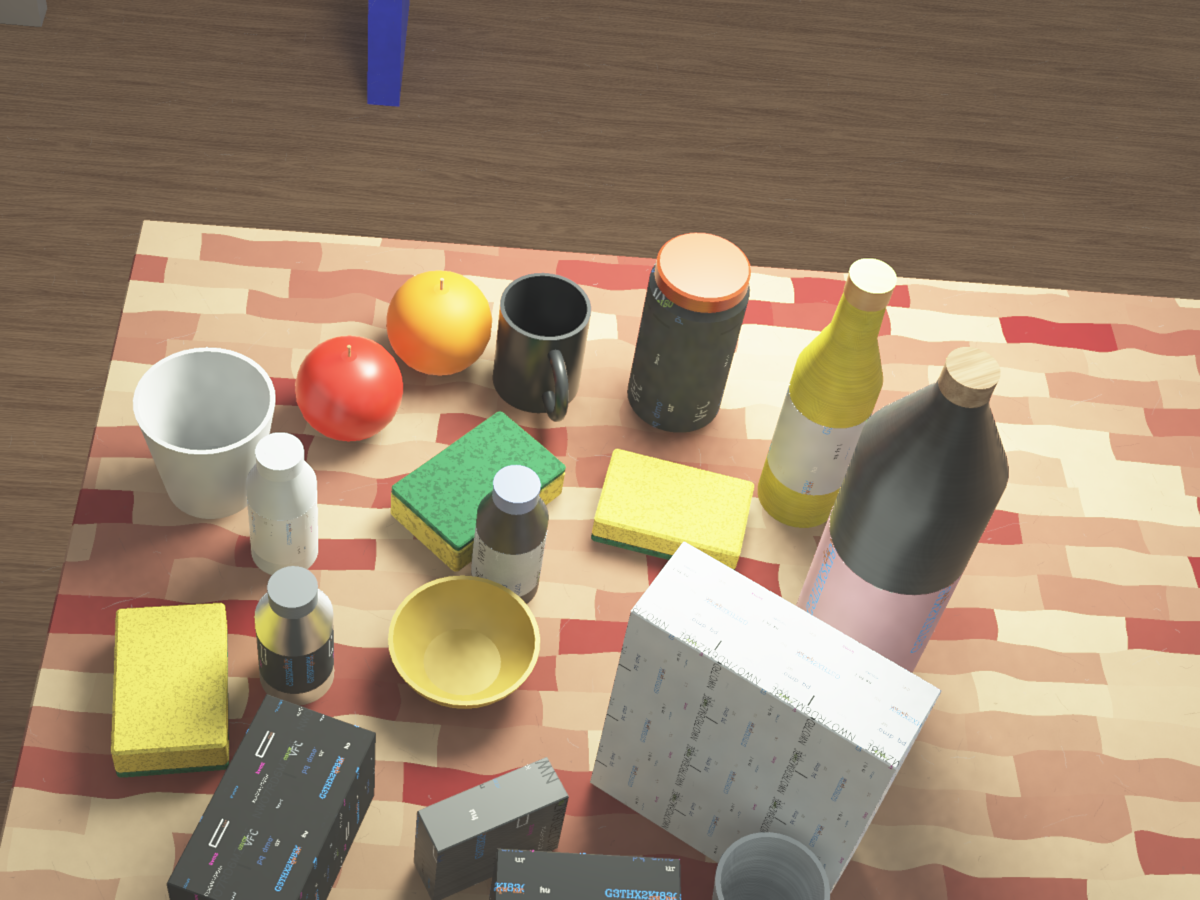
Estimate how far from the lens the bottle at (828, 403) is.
110.8 cm.
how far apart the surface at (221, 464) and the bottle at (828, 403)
40.2 cm.
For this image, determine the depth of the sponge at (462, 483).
116.5 cm.
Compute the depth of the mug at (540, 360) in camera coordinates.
120.7 cm.
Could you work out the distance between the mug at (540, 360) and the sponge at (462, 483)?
11.1 cm.
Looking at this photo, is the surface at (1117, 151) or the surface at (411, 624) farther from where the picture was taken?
The surface at (1117, 151).
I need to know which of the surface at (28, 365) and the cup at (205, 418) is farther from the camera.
The surface at (28, 365).
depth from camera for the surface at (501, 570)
110.5 cm.
